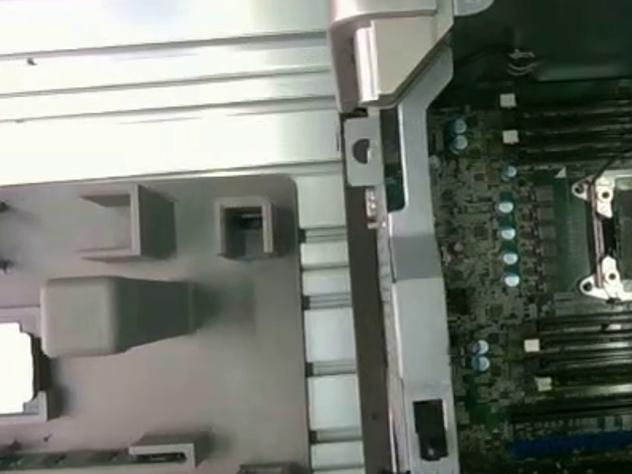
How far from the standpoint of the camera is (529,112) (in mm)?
355

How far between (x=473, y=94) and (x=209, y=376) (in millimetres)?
223

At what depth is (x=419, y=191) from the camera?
0.222 metres

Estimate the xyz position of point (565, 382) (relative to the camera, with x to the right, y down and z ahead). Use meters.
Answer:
(0.142, 0.083, 0.343)

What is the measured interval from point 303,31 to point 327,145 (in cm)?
7.1

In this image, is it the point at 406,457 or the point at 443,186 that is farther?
the point at 443,186

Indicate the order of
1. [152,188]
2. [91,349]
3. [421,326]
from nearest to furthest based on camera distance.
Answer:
[421,326] < [91,349] < [152,188]

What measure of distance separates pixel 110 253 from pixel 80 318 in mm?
108

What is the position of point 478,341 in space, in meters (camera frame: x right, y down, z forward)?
(0.090, 0.058, 0.342)

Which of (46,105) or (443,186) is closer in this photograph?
(443,186)

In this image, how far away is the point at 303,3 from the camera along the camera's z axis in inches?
15.24

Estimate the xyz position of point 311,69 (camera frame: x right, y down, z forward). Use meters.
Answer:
(-0.002, -0.101, 0.385)

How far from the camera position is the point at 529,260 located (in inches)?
13.82

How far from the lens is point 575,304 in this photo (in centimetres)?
34.7

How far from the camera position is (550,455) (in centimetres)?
32.6

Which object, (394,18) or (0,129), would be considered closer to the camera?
(394,18)

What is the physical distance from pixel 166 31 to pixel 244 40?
4.7cm

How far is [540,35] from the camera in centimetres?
28.9

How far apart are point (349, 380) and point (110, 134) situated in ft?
0.670

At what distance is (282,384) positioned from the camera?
366 millimetres

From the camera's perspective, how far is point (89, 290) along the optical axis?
0.773 feet

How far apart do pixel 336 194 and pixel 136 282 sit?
145mm

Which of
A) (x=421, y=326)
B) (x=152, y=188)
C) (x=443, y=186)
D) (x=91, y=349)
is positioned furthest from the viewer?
(x=152, y=188)
